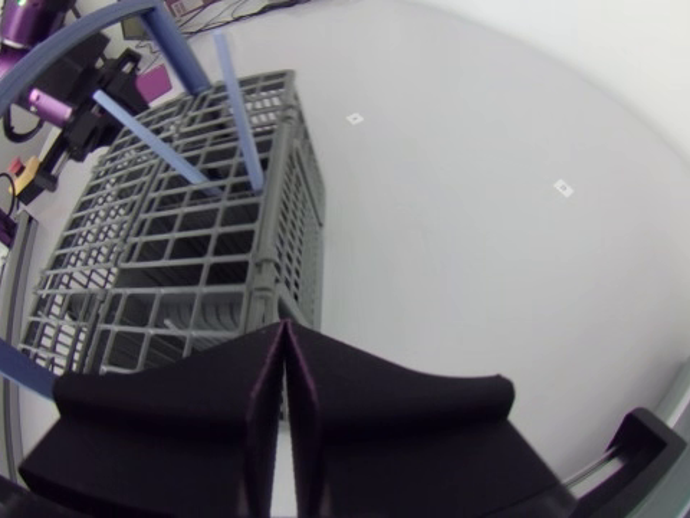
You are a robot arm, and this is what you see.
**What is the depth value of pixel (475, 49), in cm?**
41.1 cm

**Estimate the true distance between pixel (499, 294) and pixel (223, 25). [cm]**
96.2 cm

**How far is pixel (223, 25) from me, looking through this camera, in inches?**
28.2 in

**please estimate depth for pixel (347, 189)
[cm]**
29.0 cm

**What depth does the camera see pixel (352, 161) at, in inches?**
12.1 in

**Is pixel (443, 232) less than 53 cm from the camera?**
Yes

